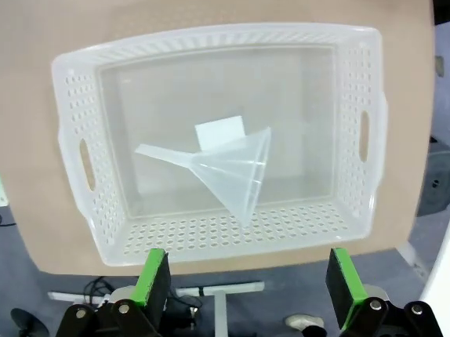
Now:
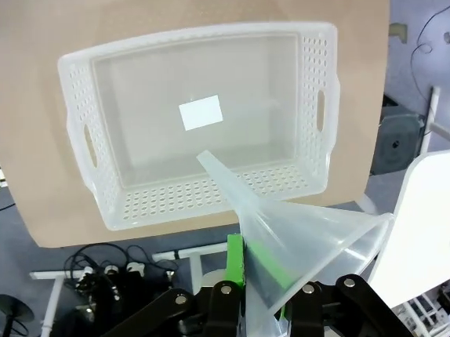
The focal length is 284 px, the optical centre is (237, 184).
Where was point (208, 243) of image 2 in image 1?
[235, 282]
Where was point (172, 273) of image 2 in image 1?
[195, 309]
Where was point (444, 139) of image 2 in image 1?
out of view
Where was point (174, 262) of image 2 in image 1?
[198, 298]
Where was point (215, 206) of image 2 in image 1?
[231, 248]
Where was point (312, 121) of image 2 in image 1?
[353, 149]
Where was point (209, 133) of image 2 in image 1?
[231, 161]
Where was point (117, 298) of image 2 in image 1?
hidden
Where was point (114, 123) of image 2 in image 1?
[120, 142]
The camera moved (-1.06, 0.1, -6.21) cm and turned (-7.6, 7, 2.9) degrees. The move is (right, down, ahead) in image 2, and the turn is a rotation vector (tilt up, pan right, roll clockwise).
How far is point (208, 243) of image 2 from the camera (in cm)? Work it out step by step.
Match in image 1: (235, 282)
Lens distortion: small
With the camera's turn undone = (235, 282) rotated by (7.6, -7, -2.9) degrees = (205, 243)
Disparity in x = 205 - 208 = -3 px, too small to triangulate
Depth by eye ≈ 162.1 cm
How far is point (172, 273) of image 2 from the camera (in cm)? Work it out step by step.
Match in image 1: (195, 309)
Lens distortion: too large to triangulate
Depth by eye ≈ 163.6 cm
